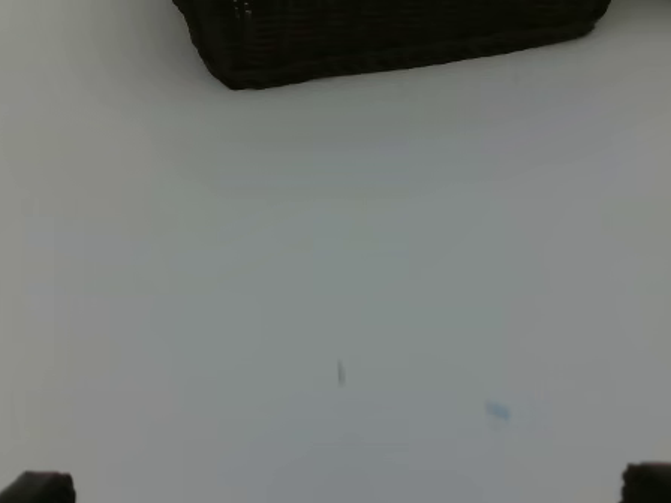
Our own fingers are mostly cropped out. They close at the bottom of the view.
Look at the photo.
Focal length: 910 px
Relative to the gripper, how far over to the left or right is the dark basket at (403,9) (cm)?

Right 4.6cm

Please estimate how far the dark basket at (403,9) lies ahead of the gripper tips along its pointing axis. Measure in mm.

Approx. 437mm

